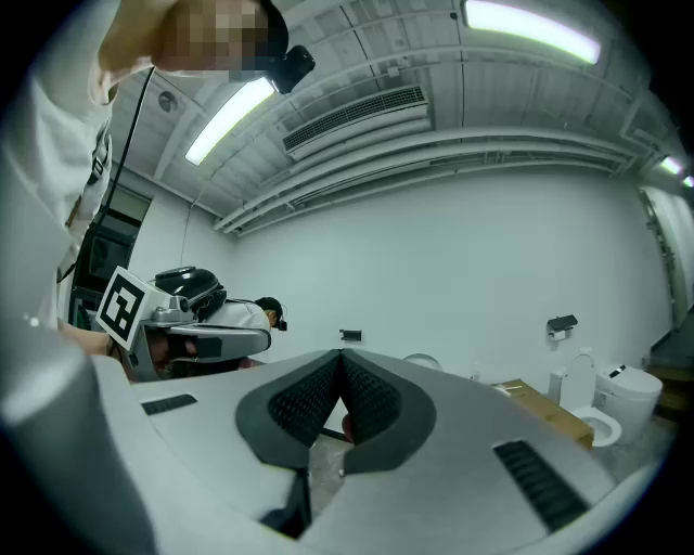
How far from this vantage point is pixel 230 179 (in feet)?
5.74

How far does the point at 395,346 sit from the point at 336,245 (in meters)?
1.12

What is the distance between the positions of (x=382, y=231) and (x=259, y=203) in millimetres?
1498

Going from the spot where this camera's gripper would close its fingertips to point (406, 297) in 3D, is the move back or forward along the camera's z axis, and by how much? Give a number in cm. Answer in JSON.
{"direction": "forward", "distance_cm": 118.3}

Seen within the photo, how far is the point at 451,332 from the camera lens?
1070mm

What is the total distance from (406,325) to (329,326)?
700mm

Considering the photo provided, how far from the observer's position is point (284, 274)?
1919 millimetres

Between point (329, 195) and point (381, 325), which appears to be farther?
point (329, 195)

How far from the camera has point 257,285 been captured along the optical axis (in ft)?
6.86

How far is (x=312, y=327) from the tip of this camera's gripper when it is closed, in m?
1.58

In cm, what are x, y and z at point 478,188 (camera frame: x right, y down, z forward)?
(130.0, -81.9, 122.4)

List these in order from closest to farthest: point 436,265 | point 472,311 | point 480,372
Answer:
point 480,372
point 472,311
point 436,265

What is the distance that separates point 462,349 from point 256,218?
307.2 centimetres

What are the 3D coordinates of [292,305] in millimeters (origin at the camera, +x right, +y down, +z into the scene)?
(-580, 363, 1748)

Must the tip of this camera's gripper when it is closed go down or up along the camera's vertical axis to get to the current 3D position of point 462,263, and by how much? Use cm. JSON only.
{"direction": "up", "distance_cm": 12.2}

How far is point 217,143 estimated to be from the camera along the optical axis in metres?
1.24

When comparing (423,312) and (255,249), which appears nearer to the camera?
(423,312)

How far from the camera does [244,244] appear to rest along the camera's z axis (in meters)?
2.52

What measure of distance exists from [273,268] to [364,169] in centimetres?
157.8

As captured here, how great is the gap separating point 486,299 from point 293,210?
2.29m

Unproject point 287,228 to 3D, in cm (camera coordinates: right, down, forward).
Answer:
(-77.3, -60.3, 212.5)

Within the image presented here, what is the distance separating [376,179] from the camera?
5.399 feet

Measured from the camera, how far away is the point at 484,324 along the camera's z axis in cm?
97.7

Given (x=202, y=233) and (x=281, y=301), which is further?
(x=202, y=233)

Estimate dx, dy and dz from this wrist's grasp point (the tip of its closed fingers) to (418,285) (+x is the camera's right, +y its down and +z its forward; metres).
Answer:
(0.608, 0.055, 1.167)

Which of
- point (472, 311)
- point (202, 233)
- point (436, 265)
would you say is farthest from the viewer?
point (202, 233)

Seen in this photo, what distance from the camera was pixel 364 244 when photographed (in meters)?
1.57
